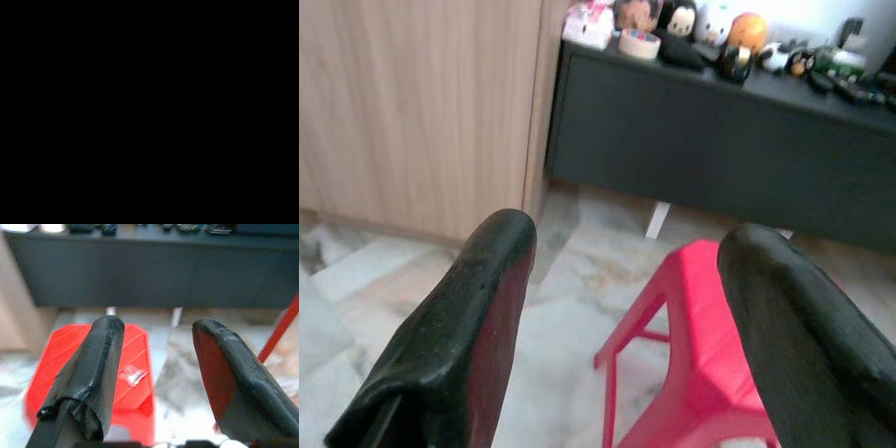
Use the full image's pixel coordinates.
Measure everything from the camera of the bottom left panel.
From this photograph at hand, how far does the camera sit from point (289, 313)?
282 mm

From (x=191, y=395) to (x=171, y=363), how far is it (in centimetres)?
20.6

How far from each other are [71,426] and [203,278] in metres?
0.925

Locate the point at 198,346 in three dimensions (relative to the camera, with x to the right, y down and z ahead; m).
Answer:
(0.025, 0.008, 0.093)

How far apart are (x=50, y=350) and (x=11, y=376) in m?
0.618

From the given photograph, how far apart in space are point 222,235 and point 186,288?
0.980ft

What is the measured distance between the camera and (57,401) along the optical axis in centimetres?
6.1

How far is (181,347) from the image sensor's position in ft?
3.667

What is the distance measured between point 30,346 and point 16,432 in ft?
1.192

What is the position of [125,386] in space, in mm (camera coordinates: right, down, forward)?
(-50, 119, 408)

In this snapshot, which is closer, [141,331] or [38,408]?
[38,408]

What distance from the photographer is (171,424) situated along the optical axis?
2.558 ft

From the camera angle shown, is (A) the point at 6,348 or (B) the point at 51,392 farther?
(A) the point at 6,348

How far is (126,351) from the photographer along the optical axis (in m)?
0.487

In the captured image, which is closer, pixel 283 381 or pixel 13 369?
pixel 283 381

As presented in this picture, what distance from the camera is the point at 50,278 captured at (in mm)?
850

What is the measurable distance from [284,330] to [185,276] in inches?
25.64

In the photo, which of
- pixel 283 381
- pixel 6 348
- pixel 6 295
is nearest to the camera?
pixel 283 381

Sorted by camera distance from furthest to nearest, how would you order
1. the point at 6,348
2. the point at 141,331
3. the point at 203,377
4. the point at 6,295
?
the point at 6,348 → the point at 6,295 → the point at 141,331 → the point at 203,377

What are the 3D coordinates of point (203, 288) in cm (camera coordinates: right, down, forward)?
(27.4, -21.3, 92.3)

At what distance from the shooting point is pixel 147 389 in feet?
1.328

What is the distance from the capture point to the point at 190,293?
938mm
